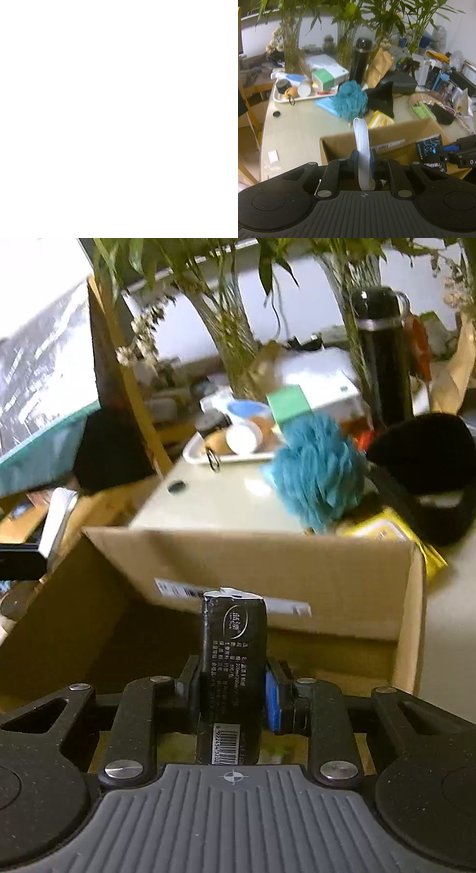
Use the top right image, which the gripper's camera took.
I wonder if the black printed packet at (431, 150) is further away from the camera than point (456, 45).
no
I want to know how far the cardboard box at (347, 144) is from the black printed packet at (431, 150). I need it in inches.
6.1 in
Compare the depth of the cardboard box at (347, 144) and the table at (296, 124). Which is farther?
the table
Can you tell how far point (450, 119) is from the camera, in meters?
0.516 m
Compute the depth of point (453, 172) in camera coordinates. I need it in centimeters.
22.2 cm
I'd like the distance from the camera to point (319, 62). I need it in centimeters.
59.8 cm
